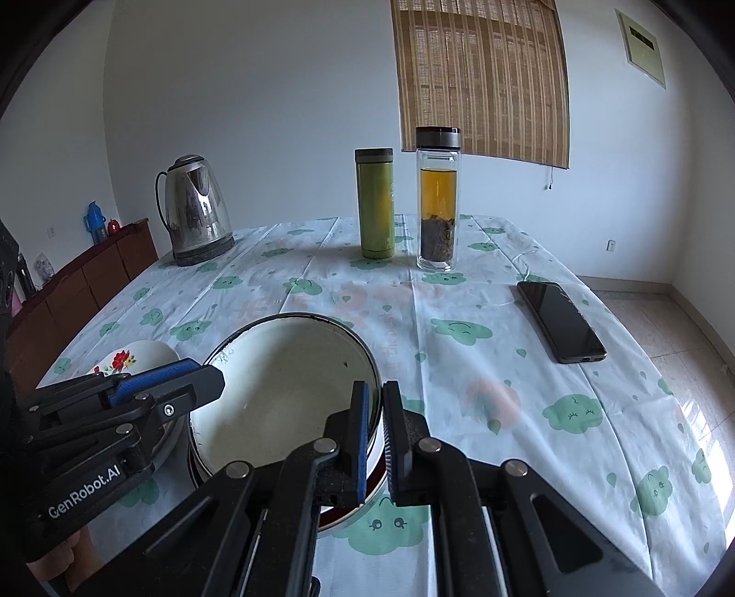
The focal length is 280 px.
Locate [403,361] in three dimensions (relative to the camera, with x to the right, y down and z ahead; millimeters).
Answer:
(32, 43, 267)

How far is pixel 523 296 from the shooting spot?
340mm

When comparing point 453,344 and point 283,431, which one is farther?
point 453,344

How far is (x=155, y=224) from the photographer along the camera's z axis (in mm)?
1786

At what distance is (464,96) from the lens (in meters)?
1.26

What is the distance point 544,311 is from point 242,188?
1.92 metres

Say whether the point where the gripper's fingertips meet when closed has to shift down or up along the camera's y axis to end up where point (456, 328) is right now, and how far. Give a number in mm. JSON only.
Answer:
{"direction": "up", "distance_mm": 23}

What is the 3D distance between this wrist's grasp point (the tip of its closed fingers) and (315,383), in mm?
49

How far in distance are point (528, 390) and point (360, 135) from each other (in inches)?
66.13

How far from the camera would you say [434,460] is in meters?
0.07

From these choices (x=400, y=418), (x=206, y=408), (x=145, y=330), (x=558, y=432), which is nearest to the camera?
(x=400, y=418)

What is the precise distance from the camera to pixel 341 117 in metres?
1.37

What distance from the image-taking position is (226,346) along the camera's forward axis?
15.4 centimetres

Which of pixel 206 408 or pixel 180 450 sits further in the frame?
pixel 180 450

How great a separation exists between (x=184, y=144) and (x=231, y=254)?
1738mm

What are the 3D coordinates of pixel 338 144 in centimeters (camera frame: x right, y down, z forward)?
(-19.1, -103.5, 146.9)

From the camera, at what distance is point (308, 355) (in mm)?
168

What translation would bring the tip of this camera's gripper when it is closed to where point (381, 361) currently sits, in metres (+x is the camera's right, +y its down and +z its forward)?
(0.009, 0.007, 0.140)

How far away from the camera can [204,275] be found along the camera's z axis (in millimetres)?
476

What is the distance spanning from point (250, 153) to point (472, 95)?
1.45 meters

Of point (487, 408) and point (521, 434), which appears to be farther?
point (487, 408)

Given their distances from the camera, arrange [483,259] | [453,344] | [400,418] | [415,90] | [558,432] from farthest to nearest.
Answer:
[415,90] → [483,259] → [453,344] → [558,432] → [400,418]

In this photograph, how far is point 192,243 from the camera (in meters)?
0.52

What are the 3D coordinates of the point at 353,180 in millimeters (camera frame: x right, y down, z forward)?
(-102, -835, 1591)

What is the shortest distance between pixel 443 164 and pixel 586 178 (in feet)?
6.34

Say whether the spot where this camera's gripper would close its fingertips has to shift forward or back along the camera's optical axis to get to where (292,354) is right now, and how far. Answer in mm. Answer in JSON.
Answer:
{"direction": "forward", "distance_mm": 41}

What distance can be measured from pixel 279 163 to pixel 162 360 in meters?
1.70
